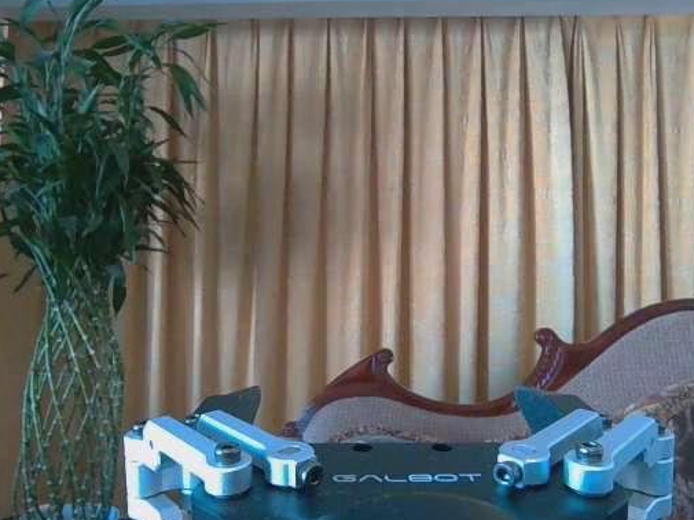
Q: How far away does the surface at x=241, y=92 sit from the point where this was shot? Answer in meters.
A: That's 2.521 meters.
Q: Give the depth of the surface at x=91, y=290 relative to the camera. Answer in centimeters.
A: Depth: 180.1 centimeters.
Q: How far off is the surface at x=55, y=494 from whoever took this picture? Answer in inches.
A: It's roughly 68.0 inches from the lens.
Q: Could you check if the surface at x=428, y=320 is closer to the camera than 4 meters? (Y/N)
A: Y
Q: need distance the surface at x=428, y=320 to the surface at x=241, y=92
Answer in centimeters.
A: About 134.6 centimeters apart.
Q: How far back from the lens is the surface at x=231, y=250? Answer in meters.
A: Looks like 2.482 meters.
